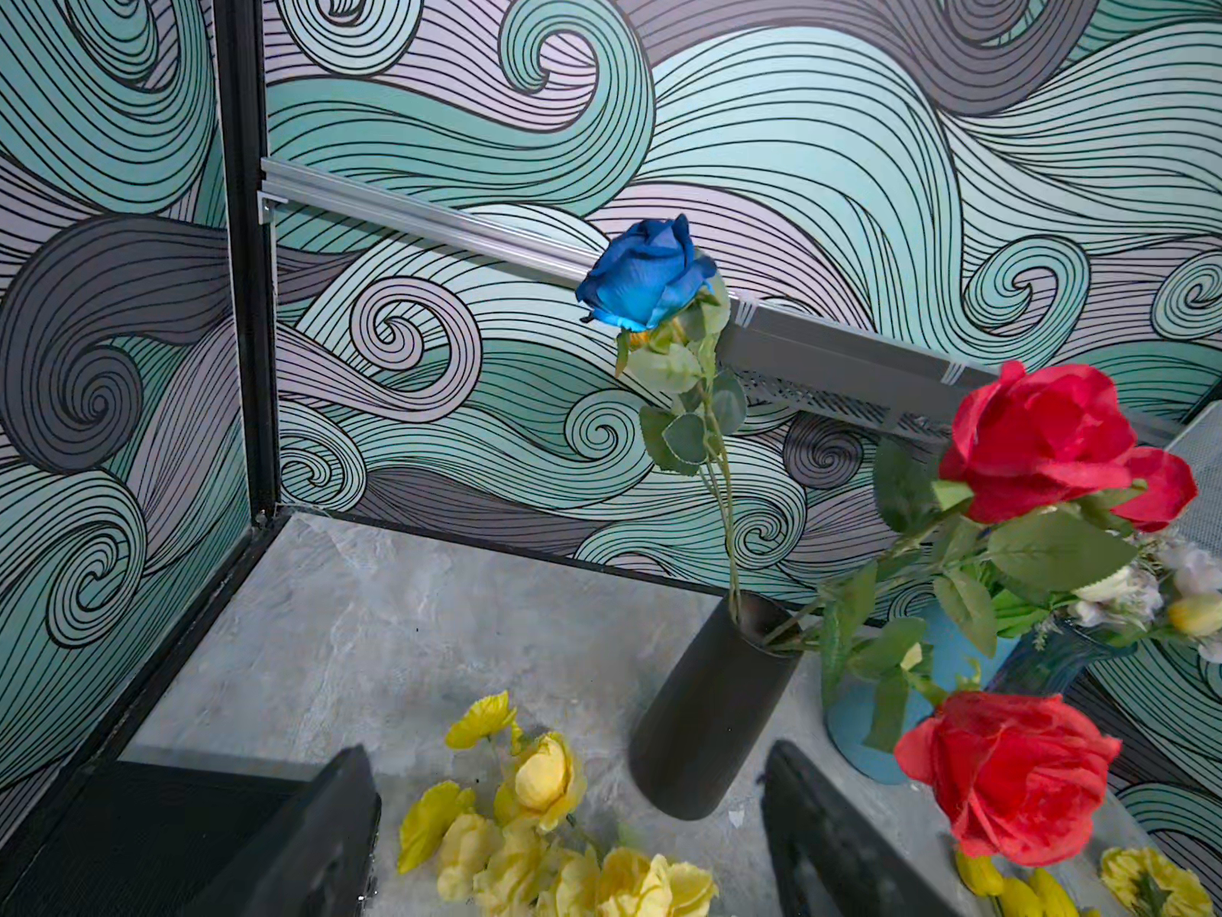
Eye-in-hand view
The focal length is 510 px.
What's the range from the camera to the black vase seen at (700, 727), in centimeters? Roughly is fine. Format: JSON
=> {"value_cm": 44}
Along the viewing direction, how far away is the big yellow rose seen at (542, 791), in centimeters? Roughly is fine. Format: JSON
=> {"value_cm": 43}
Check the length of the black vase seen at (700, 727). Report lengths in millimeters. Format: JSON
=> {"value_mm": 219}
